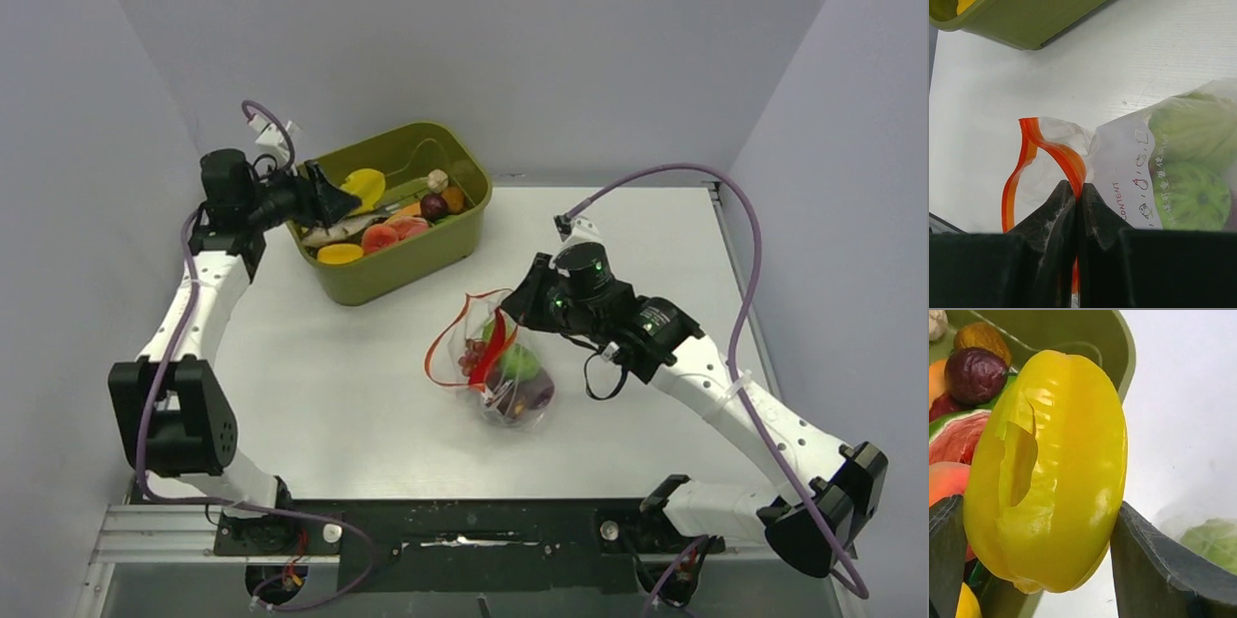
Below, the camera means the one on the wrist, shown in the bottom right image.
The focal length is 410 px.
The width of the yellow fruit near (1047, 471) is 5.3 cm.
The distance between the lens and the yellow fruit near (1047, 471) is 12.8 cm.
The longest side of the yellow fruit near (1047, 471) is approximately 8.8 cm.
